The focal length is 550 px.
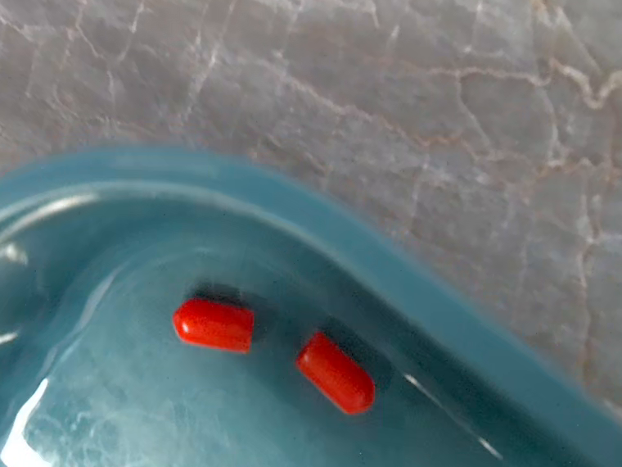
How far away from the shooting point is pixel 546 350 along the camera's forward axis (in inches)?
5.42

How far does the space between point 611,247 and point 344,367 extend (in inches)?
2.47

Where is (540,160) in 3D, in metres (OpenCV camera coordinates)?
(0.049, -0.015, 0.135)

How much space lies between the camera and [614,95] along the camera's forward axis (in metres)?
0.135

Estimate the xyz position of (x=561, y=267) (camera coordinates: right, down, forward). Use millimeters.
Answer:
(53, 6, 137)

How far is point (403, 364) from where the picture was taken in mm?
133

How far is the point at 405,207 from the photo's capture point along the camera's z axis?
0.134 m

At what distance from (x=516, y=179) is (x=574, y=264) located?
0.021 meters

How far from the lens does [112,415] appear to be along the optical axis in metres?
0.130

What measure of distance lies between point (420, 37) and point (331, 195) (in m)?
0.039

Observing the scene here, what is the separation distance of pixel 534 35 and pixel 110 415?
0.128m

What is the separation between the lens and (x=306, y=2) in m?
0.129

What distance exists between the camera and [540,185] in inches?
5.32

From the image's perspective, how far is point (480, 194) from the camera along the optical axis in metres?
0.134

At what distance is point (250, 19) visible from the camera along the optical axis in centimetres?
12.9

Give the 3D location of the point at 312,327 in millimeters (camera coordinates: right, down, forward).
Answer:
(-1, 20, 132)

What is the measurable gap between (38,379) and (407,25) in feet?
0.388

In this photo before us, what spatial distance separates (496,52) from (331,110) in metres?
0.038
